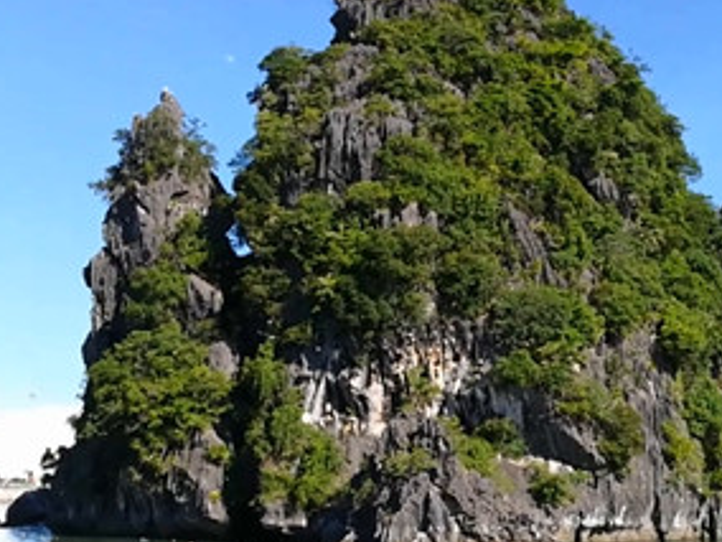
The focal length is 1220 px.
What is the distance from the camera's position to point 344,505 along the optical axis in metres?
52.8

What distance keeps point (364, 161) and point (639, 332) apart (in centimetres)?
1658

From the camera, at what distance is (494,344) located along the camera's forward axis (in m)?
56.8

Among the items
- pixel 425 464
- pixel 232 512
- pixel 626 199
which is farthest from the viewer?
pixel 626 199

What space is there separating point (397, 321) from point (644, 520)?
1477cm

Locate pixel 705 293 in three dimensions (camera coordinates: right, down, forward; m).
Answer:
(19.73, 1.30, 68.45)

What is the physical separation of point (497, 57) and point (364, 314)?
22.1 meters

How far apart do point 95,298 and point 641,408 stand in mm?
32967

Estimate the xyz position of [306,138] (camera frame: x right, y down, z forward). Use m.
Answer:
(-2.93, -7.19, 66.61)

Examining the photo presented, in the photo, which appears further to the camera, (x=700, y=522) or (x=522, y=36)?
(x=522, y=36)

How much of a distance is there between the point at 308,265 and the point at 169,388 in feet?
29.7

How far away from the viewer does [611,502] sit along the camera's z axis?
54.4 metres

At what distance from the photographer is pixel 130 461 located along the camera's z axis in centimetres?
6212

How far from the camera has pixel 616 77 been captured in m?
77.7

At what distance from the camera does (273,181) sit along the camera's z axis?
67.0 m

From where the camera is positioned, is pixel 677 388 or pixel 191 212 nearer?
pixel 677 388

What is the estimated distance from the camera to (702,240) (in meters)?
74.7

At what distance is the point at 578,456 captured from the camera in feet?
178

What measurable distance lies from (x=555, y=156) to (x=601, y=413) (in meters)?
19.7

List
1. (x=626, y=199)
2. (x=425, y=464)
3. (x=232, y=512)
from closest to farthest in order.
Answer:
(x=425, y=464), (x=232, y=512), (x=626, y=199)

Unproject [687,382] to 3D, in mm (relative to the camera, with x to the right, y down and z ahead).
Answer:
(16958, 5808, 62065)

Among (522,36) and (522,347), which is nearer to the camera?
(522,347)

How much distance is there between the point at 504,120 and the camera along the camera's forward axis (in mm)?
68165
